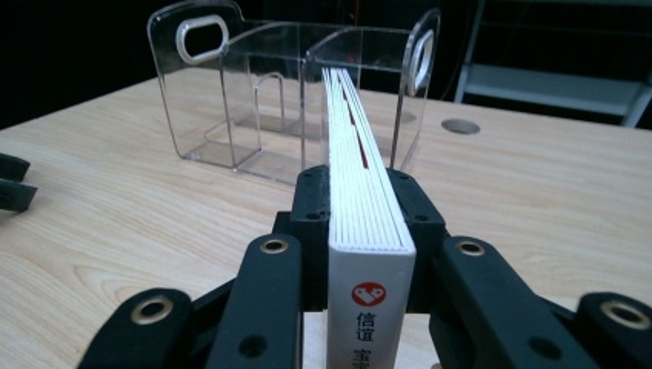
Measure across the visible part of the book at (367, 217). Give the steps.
Physical size ≈ 1.7 cm
Endpoints: (330, 218), (404, 217)
Size in the image = √((404 − 330)² + (218 − 217)²) = 74 px
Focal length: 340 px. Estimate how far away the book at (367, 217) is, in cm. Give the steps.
Distance = focal length × physical size ÷ size in the image = 340 × 1.7 ÷ 74 = 7.8 cm
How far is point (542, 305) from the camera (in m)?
0.056
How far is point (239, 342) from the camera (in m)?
0.049
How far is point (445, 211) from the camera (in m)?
0.294
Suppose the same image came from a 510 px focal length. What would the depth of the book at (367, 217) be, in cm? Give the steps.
Distance = focal length × physical size ÷ size in the image = 510 × 1.7 ÷ 74 = 11.7 cm
